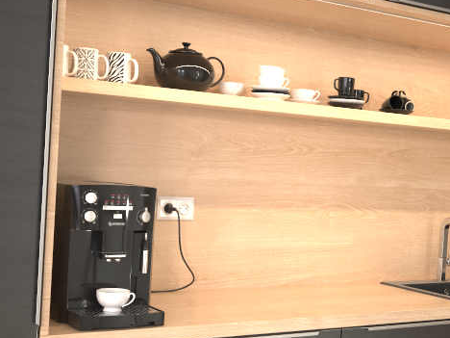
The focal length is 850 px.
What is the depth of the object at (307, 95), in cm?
329.9
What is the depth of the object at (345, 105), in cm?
331.4
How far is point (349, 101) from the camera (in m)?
3.301
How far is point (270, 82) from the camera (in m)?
3.058
